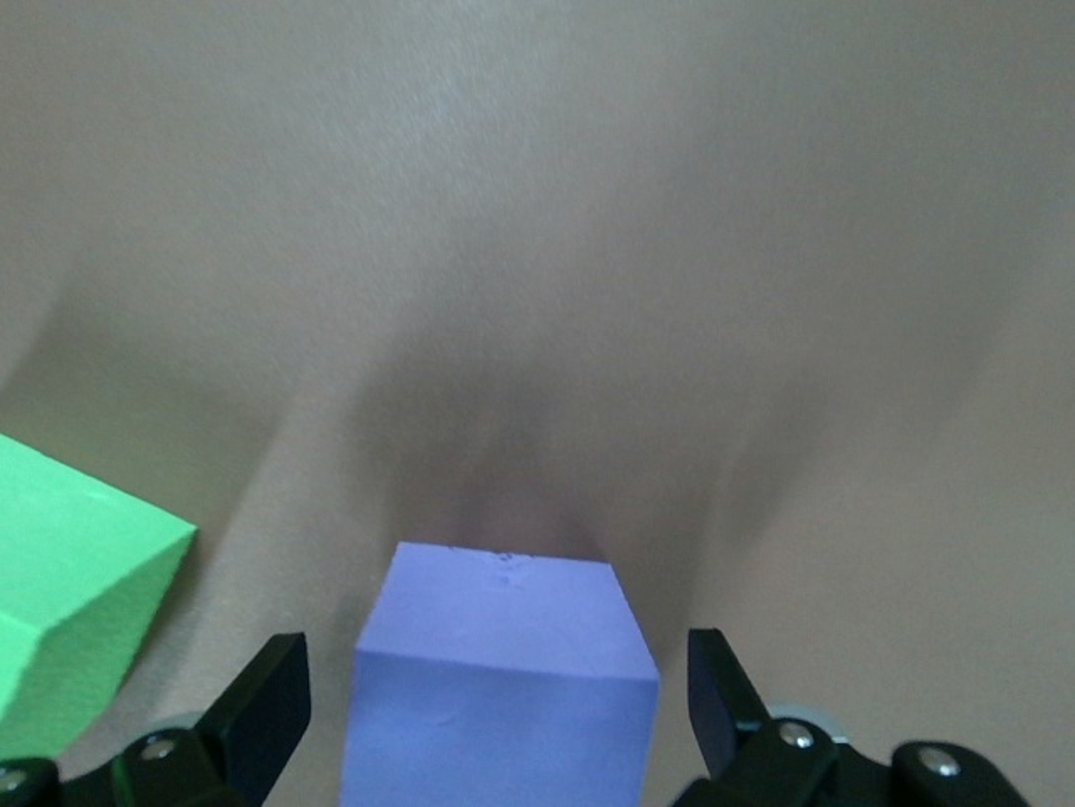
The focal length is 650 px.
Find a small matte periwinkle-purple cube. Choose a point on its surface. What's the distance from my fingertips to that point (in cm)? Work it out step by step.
Where the fingertips would meet: pixel (498, 643), depth ≈ 16.4 cm
Small matte periwinkle-purple cube: pixel (506, 685), depth ≈ 12.3 cm
Forward = object depth - fingertip depth = 12.3 - 16.4 = -4.1 cm
Right of the fingertips ≈ 0.4 cm
Down from the fingertips ≈ -0.7 cm
Straight-line distance = √(forward² + right² + down²) = √((-4.1)² + 0.4² + (-0.7)²) = 4.2 cm
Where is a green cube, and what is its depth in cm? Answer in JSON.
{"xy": [91, 555], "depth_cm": 14.5}
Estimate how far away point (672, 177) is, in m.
0.169
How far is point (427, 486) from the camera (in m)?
0.177
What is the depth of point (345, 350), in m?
0.170
